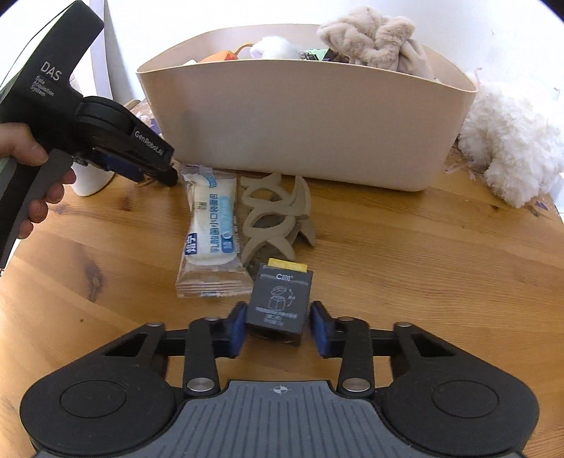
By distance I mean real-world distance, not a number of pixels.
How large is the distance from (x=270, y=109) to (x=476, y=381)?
18.6 cm

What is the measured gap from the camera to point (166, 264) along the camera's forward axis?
0.185 m

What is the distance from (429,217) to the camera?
0.665 feet

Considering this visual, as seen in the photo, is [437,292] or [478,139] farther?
[478,139]

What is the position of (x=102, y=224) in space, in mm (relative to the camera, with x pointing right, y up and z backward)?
(-179, 18, -214)

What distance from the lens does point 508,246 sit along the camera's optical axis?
0.592 feet

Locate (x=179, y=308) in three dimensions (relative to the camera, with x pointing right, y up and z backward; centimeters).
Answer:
(-7.0, -4.4, -16.3)

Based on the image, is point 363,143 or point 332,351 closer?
point 332,351

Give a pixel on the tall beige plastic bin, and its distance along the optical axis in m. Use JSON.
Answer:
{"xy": [303, 119], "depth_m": 0.172}

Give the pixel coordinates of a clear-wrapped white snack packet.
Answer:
(211, 236)

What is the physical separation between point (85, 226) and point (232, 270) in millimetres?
182

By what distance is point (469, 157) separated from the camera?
0.248 meters

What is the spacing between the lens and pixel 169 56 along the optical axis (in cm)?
20.7

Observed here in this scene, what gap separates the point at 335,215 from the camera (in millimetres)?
206

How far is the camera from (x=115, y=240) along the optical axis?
0.202m

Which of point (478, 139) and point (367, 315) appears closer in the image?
point (367, 315)

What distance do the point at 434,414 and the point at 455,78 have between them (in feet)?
0.801

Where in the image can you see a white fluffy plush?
(511, 141)

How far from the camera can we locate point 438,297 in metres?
0.162

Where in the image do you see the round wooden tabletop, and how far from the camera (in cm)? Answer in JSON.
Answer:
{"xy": [405, 246], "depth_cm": 18.7}

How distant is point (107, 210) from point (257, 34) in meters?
0.272
